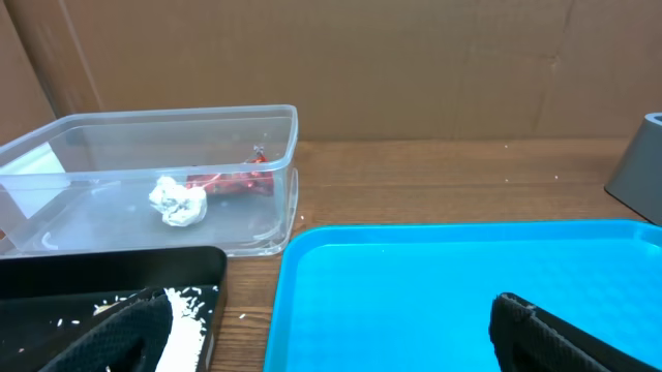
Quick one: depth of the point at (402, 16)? 50.0 centimeters
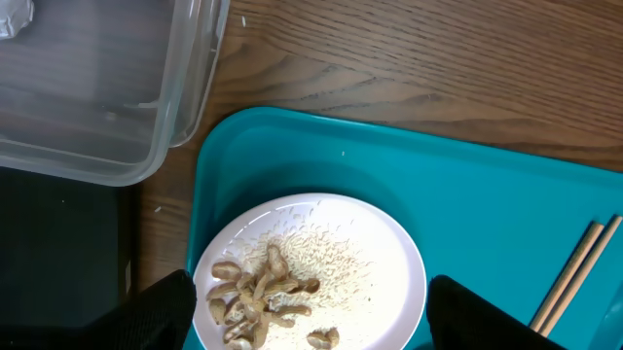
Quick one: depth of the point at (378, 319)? 27.8 centimeters
